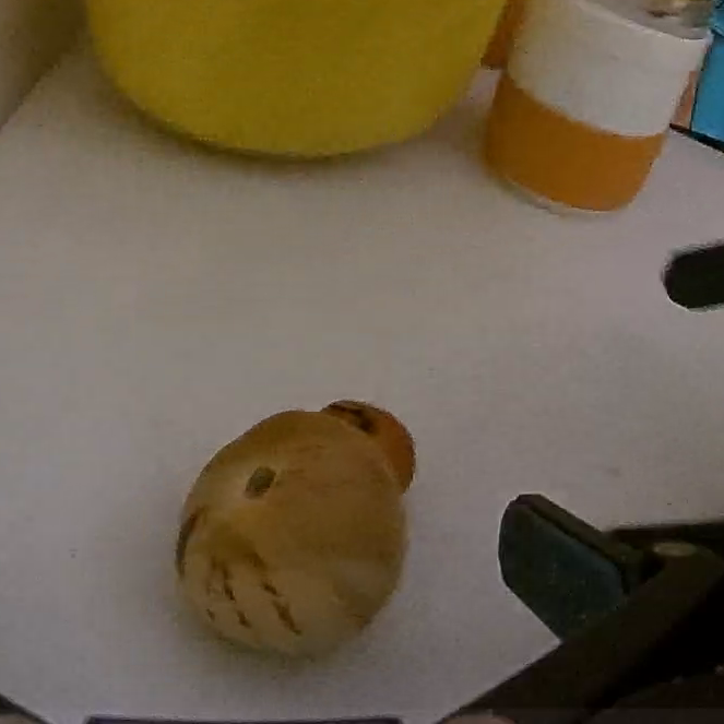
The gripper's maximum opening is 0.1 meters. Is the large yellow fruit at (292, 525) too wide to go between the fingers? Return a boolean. False
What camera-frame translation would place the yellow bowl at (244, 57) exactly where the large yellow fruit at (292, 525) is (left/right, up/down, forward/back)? Right by 0.009 meters / down by 0.123 meters / back by 0.115 meters.
